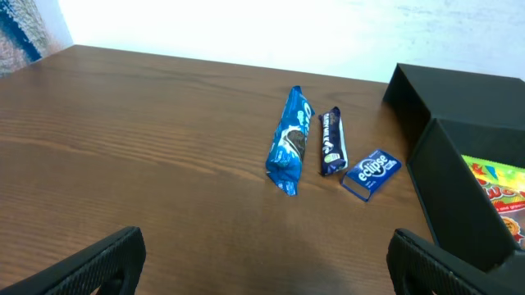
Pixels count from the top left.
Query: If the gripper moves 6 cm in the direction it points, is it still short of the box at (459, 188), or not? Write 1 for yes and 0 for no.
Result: 1
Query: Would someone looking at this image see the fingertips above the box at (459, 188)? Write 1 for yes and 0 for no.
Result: 0
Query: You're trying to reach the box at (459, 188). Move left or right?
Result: right
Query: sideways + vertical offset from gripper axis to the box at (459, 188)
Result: right by 18.8 cm, then down by 7.4 cm
